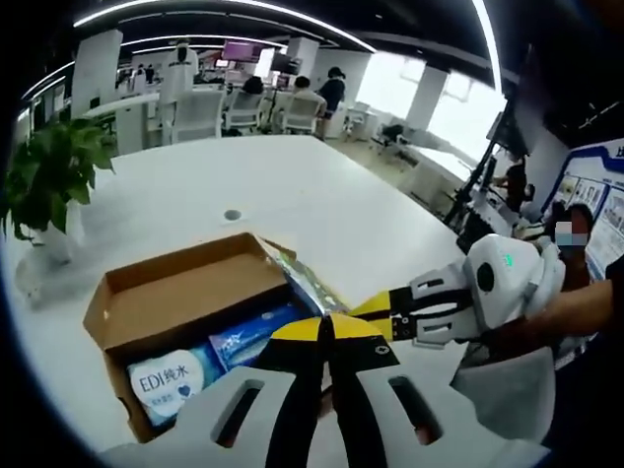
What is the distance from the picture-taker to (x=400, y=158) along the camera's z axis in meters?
3.879

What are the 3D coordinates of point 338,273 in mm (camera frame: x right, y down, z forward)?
(55, 82, 428)

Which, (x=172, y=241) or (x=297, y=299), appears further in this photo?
(x=172, y=241)

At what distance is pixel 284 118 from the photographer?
2602 millimetres

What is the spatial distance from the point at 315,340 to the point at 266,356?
23 mm

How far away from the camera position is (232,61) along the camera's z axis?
2.308 metres

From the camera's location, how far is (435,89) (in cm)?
331.8

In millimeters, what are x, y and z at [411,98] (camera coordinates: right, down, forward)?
(2352, -3236, 3793)

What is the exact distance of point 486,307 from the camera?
0.111 m

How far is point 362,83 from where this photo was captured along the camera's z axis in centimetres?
450.3

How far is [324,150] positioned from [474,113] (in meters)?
4.504

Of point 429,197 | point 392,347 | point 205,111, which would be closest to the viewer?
point 392,347

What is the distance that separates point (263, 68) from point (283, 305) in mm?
4702

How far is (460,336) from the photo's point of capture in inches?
5.06

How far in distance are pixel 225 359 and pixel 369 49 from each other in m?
6.523

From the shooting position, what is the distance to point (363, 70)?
4337 millimetres

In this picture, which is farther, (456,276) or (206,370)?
(206,370)

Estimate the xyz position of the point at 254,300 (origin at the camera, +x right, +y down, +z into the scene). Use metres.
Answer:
(-0.074, 0.086, 0.255)

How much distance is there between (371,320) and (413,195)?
2.794m

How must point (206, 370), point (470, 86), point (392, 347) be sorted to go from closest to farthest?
point (206, 370) < point (392, 347) < point (470, 86)

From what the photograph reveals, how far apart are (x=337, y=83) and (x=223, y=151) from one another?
3045mm

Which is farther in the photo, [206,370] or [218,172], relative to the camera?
[218,172]

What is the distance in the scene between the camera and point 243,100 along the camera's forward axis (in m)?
2.094
